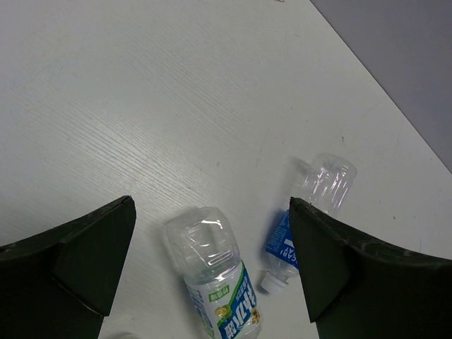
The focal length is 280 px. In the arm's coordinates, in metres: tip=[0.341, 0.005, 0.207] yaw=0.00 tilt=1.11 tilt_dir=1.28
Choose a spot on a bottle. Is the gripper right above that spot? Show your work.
Bottle: at (203, 244)
Going straight down, the gripper lands at: (131, 208)
Gap right in the picture ~ 0.063 m
Gap up in the picture ~ -0.037 m
Picture right, in the arm's axes = (cos(yaw), sin(yaw)) = (cos(0.00), sin(0.00)) = (1.000, 0.000)
Picture up, in the arm's axes = (-sin(yaw), cos(yaw)) = (0.000, 1.000)
Move = gap right * picture right + gap up * picture up = 0.063 * (1.000, 0.000) + (-0.037) * (0.000, 1.000) = (0.063, -0.037) m
Goal = tip + move = (0.341, 0.005) + (0.063, -0.037) = (0.404, -0.032) m
Length of the move = sqrt(0.063**2 + (-0.037)**2) = 0.073 m
Lined up (within 0.02 m)? 0.073 >= 0.02, so no
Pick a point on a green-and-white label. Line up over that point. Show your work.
Green-and-white label: at (224, 303)
Going straight down, the gripper lands at: (131, 208)
Gap right in the picture ~ 0.088 m
Gap up in the picture ~ -0.099 m
Picture right, in the arm's axes = (cos(yaw), sin(yaw)) = (cos(0.00), sin(0.00)) = (1.000, 0.000)
Picture up, in the arm's axes = (-sin(yaw), cos(yaw)) = (0.000, 1.000)
Move = gap right * picture right + gap up * picture up = 0.088 * (1.000, 0.000) + (-0.099) * (0.000, 1.000) = (0.088, -0.099) m
Goal = tip + move = (0.341, 0.005) + (0.088, -0.099) = (0.429, -0.094) m
Length of the move = sqrt(0.088**2 + (-0.099)**2) = 0.132 m
Lined up to begin with (within 0.02 m)? 0.132 >= 0.02, so no
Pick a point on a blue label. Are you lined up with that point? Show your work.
Blue label: at (280, 246)
Going straight down, the gripper lands at: (131, 208)
Gap right in the picture ~ 0.187 m
Gap up in the picture ~ -0.048 m
Picture right, in the arm's axes = (cos(yaw), sin(yaw)) = (cos(0.00), sin(0.00)) = (1.000, 0.000)
Picture up, in the arm's axes = (-sin(yaw), cos(yaw)) = (0.000, 1.000)
Move = gap right * picture right + gap up * picture up = 0.187 * (1.000, 0.000) + (-0.048) * (0.000, 1.000) = (0.187, -0.048) m
Goal = tip + move = (0.341, 0.005) + (0.187, -0.048) = (0.528, -0.043) m
Length of the move = sqrt(0.187**2 + (-0.048)**2) = 0.193 m
Lined up (within 0.02 m)? 0.193 >= 0.02, so no
